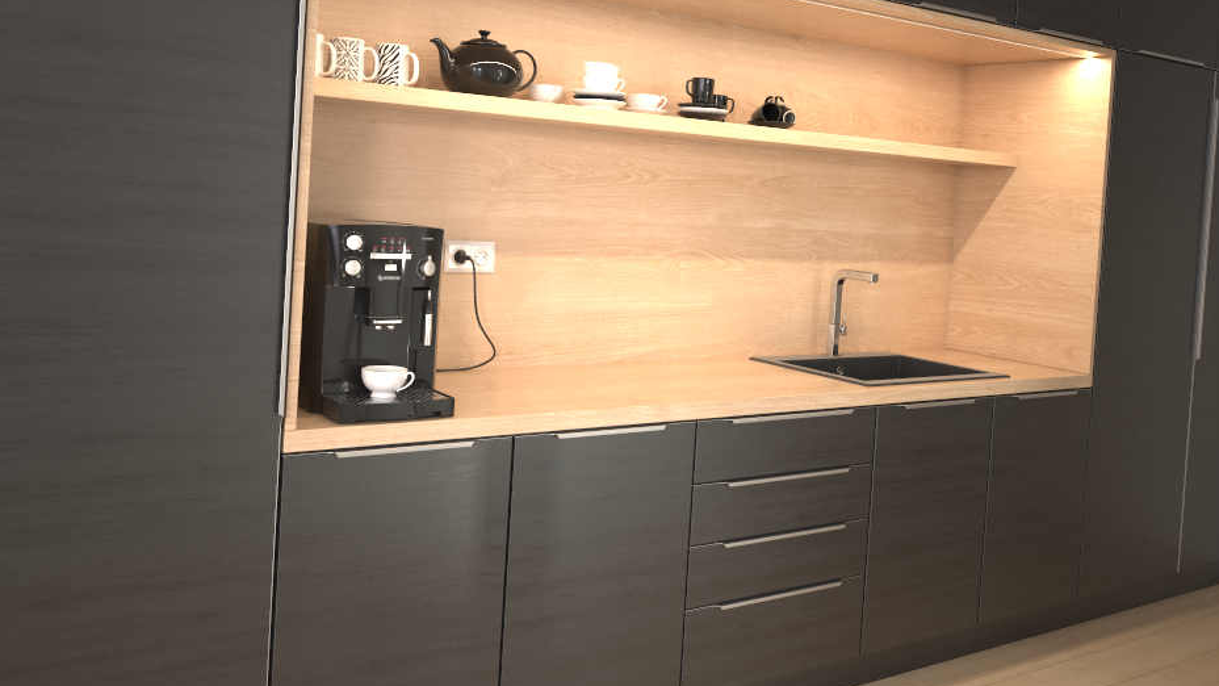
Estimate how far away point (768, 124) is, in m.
3.490
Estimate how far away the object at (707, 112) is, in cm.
331.4
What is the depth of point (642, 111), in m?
3.285
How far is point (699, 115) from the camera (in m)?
3.301
